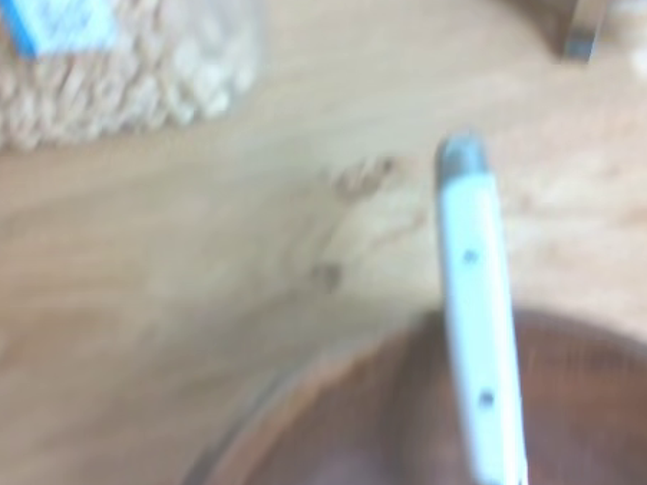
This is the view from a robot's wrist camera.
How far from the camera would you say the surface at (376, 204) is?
315 mm
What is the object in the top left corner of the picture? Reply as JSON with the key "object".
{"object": "clear package of small beige pieces with a blue and white label"}
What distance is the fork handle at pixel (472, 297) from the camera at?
195 mm
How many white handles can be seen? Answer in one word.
One
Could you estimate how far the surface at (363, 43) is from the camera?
353 mm
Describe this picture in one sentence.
A blurry view of a light wooden surface with a white handle resting over a round brown dish or bowl, and a clear package of small beige pieces in the upper left.
